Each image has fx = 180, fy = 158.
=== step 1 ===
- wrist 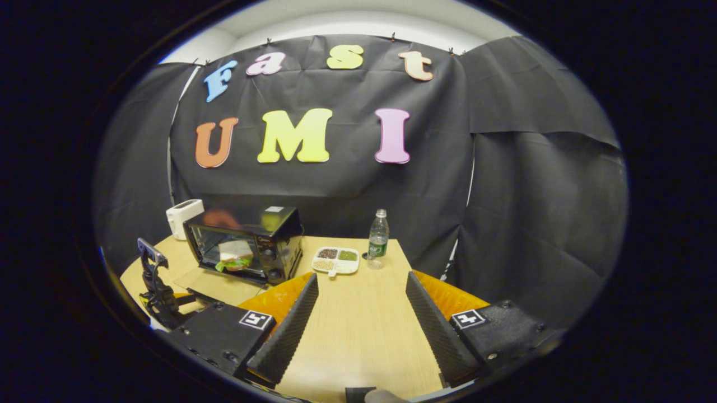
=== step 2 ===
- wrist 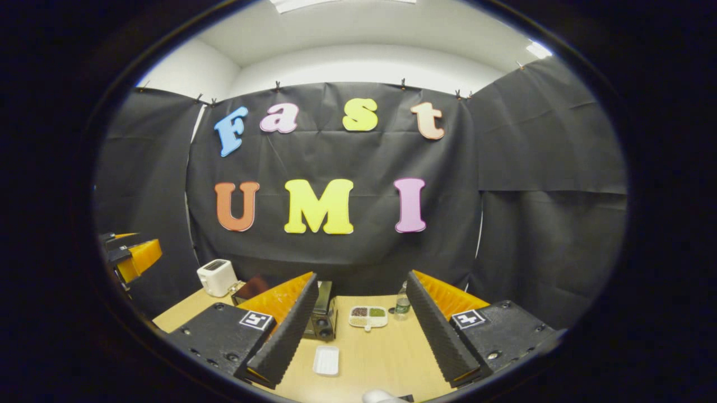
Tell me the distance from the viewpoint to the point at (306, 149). 0.853 metres
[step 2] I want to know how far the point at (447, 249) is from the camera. 0.873 metres
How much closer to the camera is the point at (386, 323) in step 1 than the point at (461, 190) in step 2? 0.532 metres
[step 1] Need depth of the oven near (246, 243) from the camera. 0.513 metres
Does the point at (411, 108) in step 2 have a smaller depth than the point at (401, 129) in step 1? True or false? false
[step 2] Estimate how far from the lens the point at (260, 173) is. 0.838 metres
